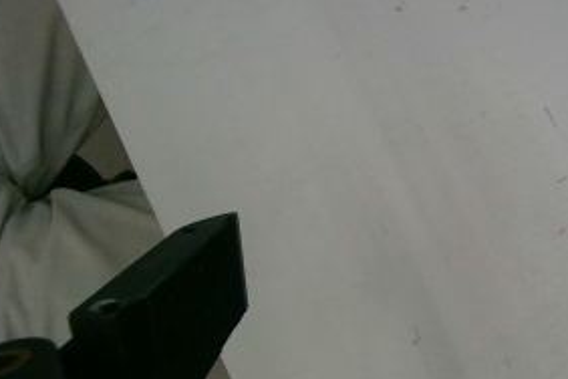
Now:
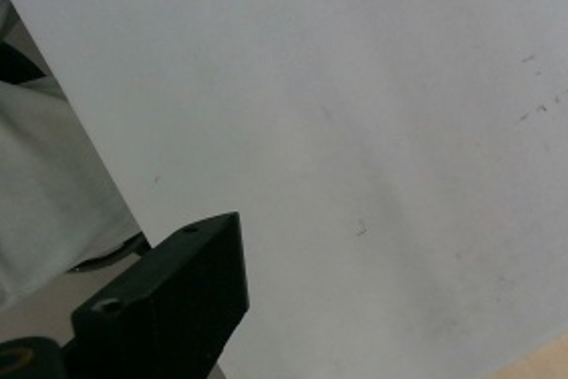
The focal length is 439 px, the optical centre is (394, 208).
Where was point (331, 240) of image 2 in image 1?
[386, 348]
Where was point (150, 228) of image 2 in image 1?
hidden
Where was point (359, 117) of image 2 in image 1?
[412, 233]
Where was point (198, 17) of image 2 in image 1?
[273, 146]
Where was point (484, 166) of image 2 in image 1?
[527, 276]
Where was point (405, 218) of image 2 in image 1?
[456, 326]
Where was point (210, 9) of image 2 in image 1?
[284, 140]
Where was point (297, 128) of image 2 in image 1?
[356, 242]
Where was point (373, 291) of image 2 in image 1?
out of view
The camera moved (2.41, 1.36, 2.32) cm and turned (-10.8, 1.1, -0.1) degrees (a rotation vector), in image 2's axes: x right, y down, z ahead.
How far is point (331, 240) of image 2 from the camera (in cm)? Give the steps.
In image 1: (386, 348)
Lens distortion: small
Without the rotation = (386, 348) rotated by (10.8, -1.1, 0.1) degrees = (378, 261)
Shift in x = 378 − 331 = 47 px
Pixels from centre = 378 − 394 = -16 px
Depth = (focal length × move right − pixels from centre × move ahead) ÷ shift = (439 × 2.41 − (-16) × 2.32) ÷ 47 = (1057.99 − (-37.12)) ÷ 47 = 1095.11 ÷ 47 = 23.3 cm
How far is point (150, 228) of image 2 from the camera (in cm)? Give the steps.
In image 1: hidden, so can't triangulate
Depth ≈ 22.5 cm
